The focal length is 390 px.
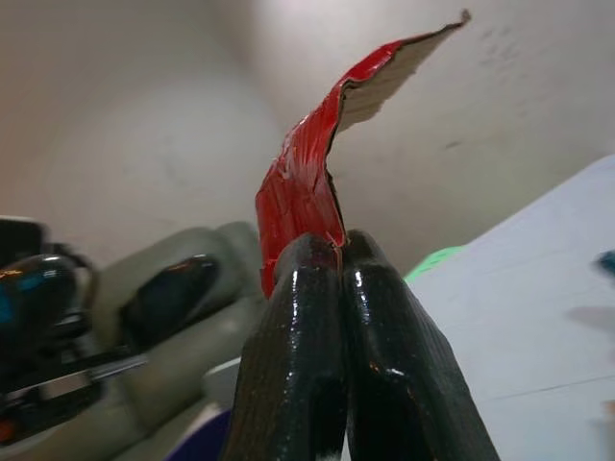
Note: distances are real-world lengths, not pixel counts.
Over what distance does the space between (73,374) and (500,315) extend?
0.349 meters

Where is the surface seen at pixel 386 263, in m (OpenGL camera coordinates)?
(0.016, -0.007, -0.077)

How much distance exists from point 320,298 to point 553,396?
264 millimetres

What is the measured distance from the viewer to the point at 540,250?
1.513 ft

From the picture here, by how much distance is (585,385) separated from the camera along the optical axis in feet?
0.812

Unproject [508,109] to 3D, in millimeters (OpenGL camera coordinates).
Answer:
(453, 263, -854)

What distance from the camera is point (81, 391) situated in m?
0.176

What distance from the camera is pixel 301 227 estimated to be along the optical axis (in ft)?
0.428

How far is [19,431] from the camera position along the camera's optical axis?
16.3 centimetres

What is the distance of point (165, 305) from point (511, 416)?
9.03 inches

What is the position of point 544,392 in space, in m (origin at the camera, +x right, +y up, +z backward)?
(0.161, -0.111, -0.258)

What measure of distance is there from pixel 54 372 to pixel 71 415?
2.1 centimetres

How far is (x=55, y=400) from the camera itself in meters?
0.169

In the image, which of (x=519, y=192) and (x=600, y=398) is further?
(x=519, y=192)

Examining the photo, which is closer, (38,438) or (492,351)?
(38,438)

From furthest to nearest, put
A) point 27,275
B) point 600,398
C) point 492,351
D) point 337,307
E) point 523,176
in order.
point 523,176, point 492,351, point 600,398, point 27,275, point 337,307

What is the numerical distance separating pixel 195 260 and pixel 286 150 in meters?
0.090

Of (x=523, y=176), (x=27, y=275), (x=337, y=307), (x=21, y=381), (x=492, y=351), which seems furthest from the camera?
(x=523, y=176)

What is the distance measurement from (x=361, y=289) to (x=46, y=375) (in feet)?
0.554

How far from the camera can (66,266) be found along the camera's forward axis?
13.0 cm

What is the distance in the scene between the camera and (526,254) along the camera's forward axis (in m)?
0.467

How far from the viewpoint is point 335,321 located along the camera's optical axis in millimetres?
63
